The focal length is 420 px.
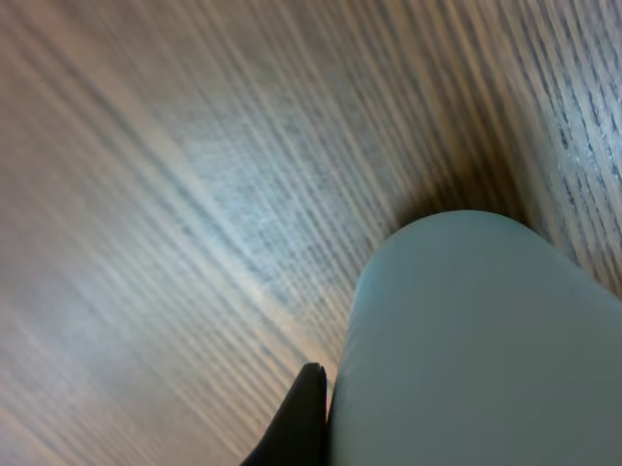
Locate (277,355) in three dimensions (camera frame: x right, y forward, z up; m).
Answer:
(-0.013, 0.165, -0.048)

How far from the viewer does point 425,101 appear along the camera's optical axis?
106 mm

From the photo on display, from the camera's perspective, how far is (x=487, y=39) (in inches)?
3.74

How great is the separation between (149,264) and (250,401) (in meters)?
0.074

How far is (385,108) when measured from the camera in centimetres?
10.9

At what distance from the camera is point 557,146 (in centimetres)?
10.2

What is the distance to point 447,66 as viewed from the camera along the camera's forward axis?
100 mm

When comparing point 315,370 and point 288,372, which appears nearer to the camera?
point 315,370

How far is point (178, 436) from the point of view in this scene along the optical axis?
0.213 metres

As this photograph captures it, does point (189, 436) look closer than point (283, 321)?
No

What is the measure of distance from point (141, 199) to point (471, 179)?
0.348 ft

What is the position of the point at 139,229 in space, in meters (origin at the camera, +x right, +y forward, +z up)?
(-0.060, 0.153, 0.001)

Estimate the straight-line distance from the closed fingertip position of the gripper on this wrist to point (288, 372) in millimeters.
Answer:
78

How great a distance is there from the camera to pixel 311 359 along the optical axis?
16.1 centimetres

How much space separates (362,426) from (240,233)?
0.292ft

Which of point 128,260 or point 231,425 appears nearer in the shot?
point 128,260

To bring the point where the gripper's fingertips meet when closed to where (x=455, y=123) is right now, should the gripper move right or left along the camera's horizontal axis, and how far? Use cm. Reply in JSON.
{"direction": "right", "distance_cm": 3.1}

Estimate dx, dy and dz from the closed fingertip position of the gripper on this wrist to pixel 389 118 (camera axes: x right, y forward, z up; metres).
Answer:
(0.015, 0.015, 0.064)

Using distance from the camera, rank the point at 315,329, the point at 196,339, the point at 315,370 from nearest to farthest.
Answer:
the point at 315,370
the point at 315,329
the point at 196,339

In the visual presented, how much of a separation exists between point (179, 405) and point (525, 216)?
171mm

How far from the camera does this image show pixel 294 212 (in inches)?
5.20

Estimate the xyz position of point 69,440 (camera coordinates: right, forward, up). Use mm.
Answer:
(-136, 244, -117)

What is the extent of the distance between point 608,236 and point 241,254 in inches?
4.37

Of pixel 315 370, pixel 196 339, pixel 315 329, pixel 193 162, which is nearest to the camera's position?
pixel 315 370

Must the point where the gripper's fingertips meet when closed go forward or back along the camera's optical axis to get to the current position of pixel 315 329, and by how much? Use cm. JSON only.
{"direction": "forward", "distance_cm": 5.9}

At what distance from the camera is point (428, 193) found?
117mm
